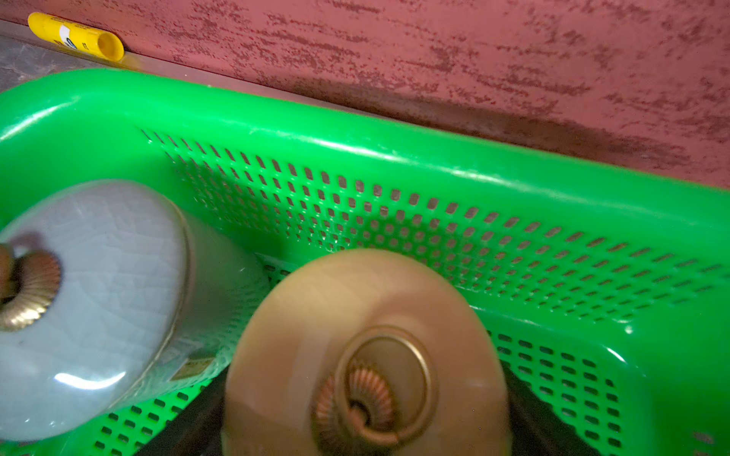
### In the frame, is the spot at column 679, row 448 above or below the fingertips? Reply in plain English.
In the frame, the spot at column 679, row 448 is below the fingertips.

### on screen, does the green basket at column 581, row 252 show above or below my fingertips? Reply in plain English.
In the camera image, the green basket at column 581, row 252 is above the fingertips.

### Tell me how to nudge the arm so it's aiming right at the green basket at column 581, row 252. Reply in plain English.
About 8.4 cm right and 3.5 cm up.

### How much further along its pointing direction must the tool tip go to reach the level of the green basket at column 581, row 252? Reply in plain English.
The green basket at column 581, row 252 is 2.1 cm ahead.

